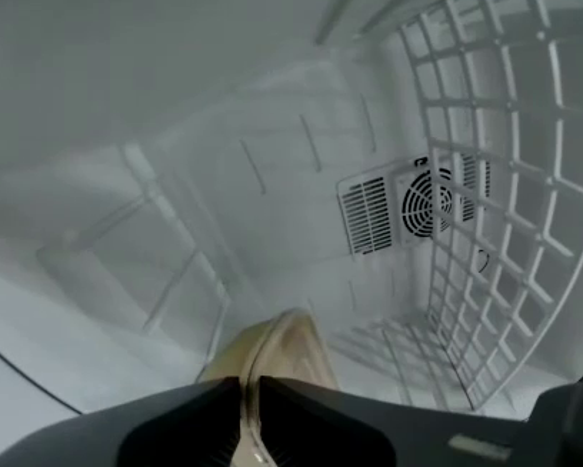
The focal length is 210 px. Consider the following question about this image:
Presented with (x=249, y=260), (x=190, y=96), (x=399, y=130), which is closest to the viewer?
(x=190, y=96)

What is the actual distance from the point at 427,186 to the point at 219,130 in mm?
218

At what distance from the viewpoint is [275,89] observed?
17.7 centimetres

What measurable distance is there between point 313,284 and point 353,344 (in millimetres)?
116

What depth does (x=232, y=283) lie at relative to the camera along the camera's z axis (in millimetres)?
252

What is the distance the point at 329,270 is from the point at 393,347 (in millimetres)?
146

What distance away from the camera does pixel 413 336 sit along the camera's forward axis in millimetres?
273

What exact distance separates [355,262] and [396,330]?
0.132m

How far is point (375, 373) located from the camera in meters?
0.244

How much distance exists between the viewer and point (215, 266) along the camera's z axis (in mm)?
239

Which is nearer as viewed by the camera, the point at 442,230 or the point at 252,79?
the point at 252,79

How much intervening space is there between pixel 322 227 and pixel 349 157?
0.250ft

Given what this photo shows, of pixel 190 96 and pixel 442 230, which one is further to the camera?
pixel 442 230

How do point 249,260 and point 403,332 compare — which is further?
point 403,332

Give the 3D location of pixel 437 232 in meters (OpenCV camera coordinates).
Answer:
(0.182, -0.007, 0.256)

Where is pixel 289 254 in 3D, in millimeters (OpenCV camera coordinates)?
(-2, 24, 248)

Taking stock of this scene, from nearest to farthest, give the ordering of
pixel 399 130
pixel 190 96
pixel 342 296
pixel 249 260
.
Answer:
pixel 190 96, pixel 399 130, pixel 249 260, pixel 342 296

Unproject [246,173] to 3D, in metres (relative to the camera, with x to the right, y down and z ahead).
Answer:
(-0.042, -0.058, 0.205)

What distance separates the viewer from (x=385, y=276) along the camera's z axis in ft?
0.911

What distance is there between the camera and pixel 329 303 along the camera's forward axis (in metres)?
0.286

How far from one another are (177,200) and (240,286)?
4.95 inches

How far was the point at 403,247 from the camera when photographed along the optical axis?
0.261 meters

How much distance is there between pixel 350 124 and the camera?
0.650ft
